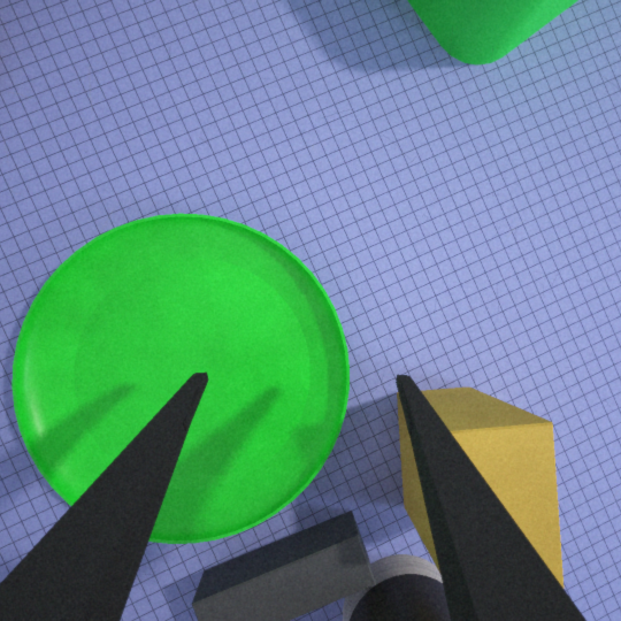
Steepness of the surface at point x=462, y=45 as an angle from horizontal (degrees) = 90
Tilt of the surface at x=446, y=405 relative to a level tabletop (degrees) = 90
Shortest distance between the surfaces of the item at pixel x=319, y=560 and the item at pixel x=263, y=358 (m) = 0.021
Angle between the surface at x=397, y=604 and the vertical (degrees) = 0
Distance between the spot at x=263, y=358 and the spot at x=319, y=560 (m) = 0.107
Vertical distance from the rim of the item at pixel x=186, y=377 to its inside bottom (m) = 0.014
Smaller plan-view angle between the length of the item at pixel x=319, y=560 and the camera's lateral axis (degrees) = 20
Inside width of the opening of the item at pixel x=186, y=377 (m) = 0.168
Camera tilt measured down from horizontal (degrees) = 88
